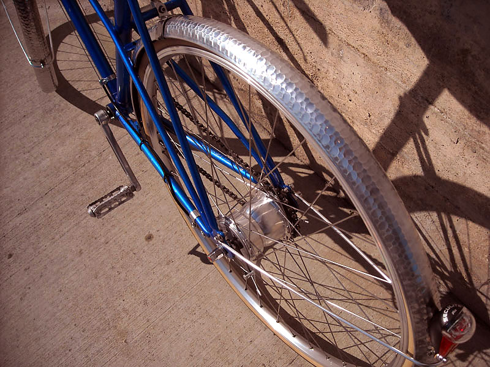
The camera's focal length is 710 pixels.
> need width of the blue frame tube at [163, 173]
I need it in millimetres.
21 millimetres
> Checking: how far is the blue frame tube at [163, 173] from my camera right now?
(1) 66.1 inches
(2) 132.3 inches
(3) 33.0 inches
1
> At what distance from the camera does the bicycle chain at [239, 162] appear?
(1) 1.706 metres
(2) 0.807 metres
1
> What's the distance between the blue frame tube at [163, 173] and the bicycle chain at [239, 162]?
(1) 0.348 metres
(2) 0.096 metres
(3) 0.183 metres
3
